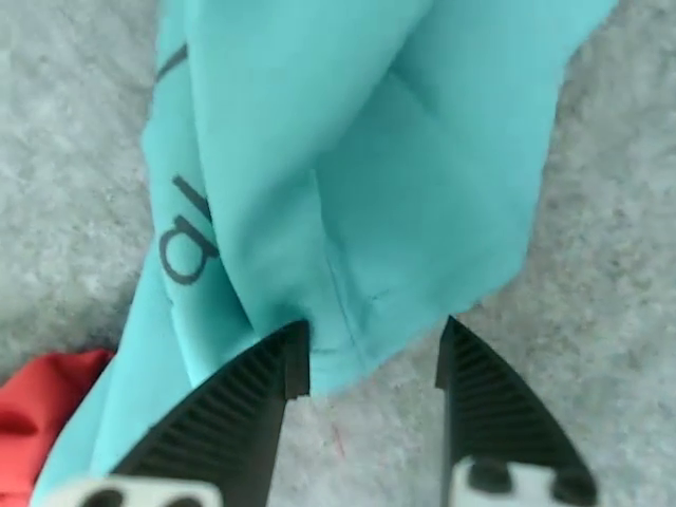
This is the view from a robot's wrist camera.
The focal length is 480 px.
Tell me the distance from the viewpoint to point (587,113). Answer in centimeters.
13.6 centimeters, roughly.
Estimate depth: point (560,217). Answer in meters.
Roughly 0.146 meters.
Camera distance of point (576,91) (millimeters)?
It's 134 millimeters away.
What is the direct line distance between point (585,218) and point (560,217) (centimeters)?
Looks like 0.8 centimeters.
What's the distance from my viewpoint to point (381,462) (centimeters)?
Roughly 17.7 centimeters from the viewpoint.
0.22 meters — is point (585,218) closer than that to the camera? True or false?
True
